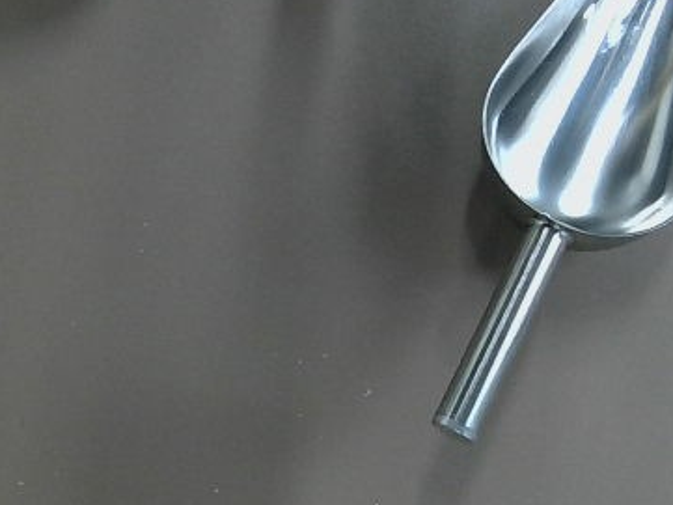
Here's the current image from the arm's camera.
[INFO] point (99, 340) depth from viewpoint: 39 centimetres
[INFO] sensor-to-point (207, 71) distance: 41 centimetres
[INFO] depth of point (651, 436): 37 centimetres
[INFO] viewer distance to point (448, 334): 38 centimetres
[INFO] camera depth of point (649, 341): 38 centimetres
[INFO] dist point (448, 334) to point (207, 71): 17 centimetres
[INFO] lens-to-point (616, 62) distance: 39 centimetres
